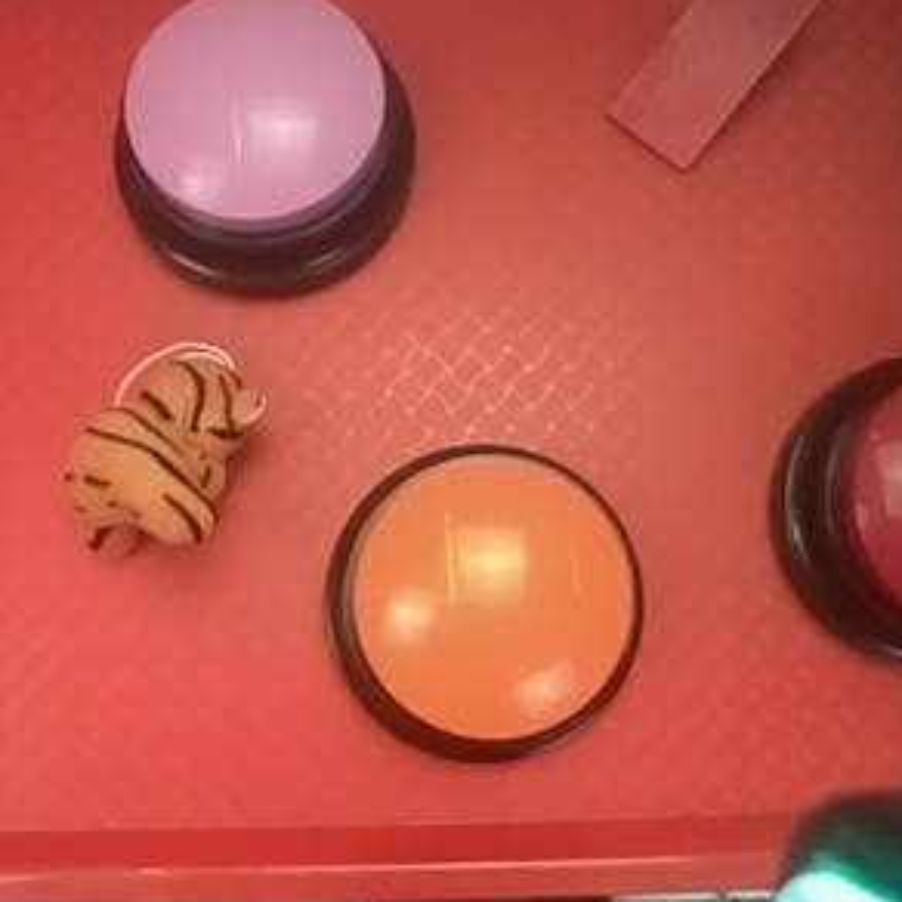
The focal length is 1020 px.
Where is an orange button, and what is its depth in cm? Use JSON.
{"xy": [483, 594], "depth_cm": 27.1}
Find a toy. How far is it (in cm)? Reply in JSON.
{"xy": [162, 449], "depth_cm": 27.0}
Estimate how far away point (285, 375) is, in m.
0.304
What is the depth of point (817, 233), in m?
0.308
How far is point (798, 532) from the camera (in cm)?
29.3
